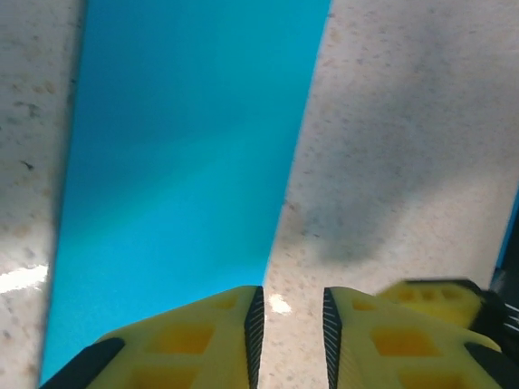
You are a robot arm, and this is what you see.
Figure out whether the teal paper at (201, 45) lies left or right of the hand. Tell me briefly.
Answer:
Relative to the end effector, the teal paper at (201, 45) falls on the left.
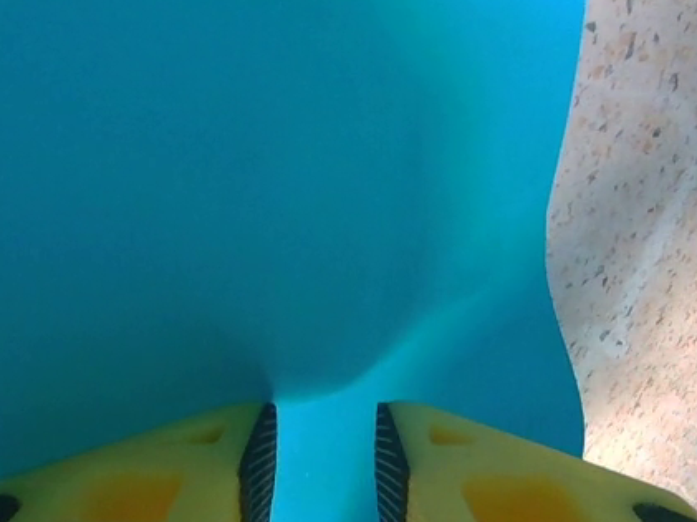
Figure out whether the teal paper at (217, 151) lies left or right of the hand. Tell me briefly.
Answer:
Relative to the end effector, the teal paper at (217, 151) falls on the left.
